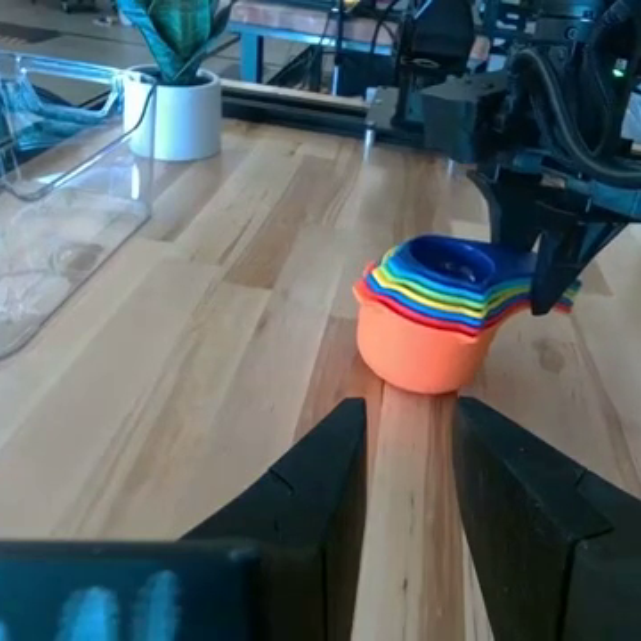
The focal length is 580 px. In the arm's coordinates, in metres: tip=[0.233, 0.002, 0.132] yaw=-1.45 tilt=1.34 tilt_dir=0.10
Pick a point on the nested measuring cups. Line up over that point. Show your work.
Nested measuring cups: at (440, 321)
Spot straight below the gripper: below the image
Offset right in the image ~ 0.039 m
Offset up in the image ~ 0.176 m
Image right, in the arm's axes = (cos(yaw), sin(yaw)) = (cos(-1.45), sin(-1.45)) = (0.121, -0.993)
Image up, in the arm's axes = (-sin(yaw), cos(yaw)) = (0.993, 0.121)
Move = offset right * image right + offset up * image up = 0.039 * (0.121, -0.993) + 0.176 * (0.993, 0.121) = (0.179, -0.017) m
New position = tip + move = (0.233, 0.002) + (0.179, -0.017) = (0.412, -0.015) m
Length of the move = sqrt(0.179**2 + (-0.017)**2) = 0.180 m
Lined up already (within 0.02 m)? 0.180 >= 0.02, so no
